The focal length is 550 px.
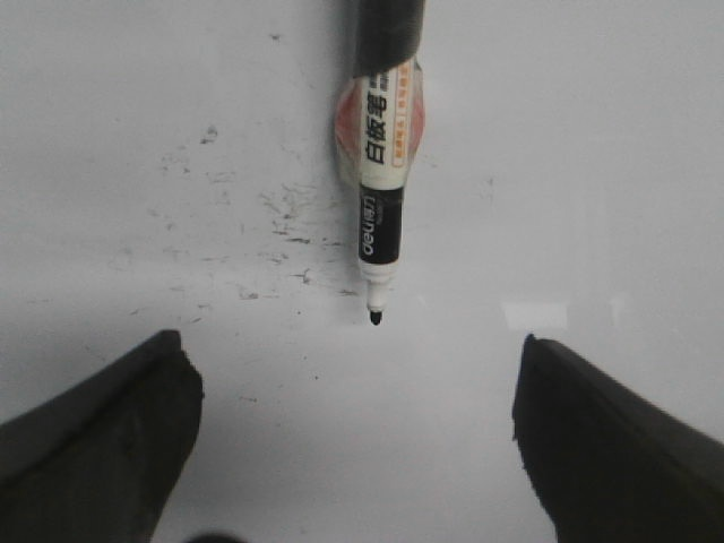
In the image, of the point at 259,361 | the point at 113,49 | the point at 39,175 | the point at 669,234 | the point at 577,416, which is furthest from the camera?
the point at 259,361

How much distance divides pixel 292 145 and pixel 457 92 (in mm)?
60

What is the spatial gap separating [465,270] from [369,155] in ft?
0.246

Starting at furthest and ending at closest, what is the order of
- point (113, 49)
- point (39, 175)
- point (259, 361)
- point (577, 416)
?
point (259, 361)
point (39, 175)
point (113, 49)
point (577, 416)

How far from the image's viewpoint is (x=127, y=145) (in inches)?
7.65

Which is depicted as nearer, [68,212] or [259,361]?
[68,212]

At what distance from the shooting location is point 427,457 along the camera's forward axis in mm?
279

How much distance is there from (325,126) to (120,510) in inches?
5.48

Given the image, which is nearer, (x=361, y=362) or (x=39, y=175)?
(x=39, y=175)

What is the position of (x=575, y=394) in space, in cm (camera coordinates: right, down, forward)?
(3.4, 2.4, 9.0)

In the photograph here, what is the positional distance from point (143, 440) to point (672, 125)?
0.638 feet

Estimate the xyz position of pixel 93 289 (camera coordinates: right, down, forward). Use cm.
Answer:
(-10.8, 1.7, 22.4)

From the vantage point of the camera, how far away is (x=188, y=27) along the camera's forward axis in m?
0.176

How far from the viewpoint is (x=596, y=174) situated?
0.674ft

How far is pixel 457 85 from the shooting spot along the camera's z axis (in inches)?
7.41

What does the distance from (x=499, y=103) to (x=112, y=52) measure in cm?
12.8

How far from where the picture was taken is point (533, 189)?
0.681ft

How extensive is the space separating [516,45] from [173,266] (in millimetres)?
150

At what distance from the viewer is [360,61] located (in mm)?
164

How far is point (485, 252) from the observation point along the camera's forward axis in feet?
0.726

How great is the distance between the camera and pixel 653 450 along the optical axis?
72 millimetres

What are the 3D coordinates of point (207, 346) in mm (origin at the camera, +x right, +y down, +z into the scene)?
(-67, 43, 240)

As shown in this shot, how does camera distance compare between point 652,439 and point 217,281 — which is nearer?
point 652,439
